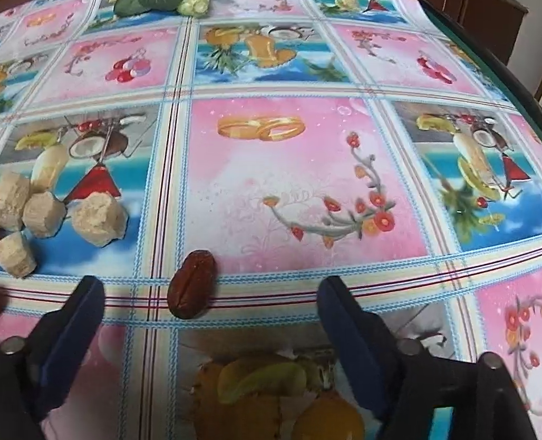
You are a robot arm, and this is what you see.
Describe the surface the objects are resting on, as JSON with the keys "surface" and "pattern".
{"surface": "table with a printed covering", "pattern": "colourful squares with fruit and berry pictures"}
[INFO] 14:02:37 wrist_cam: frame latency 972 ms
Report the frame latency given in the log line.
972 ms
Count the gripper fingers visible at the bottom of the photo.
There are two gripper fingers visible.
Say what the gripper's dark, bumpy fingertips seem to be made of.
Black rubber or plastic
Is the lone date at column 192, row 290 more than 0.2 metres from where the picture was taken?
No
Check which of pixel column 197, row 117 and pixel column 48, row 433 is farther from the camera. Reply in plain English.
Measured from the camera, the farther of pixel column 197, row 117 and pixel column 48, row 433 is pixel column 197, row 117.
What's the camera depth reading for pixel column 43, row 141? Reply in plain English.
The z-distance from the camera to pixel column 43, row 141 is 0.18 metres.
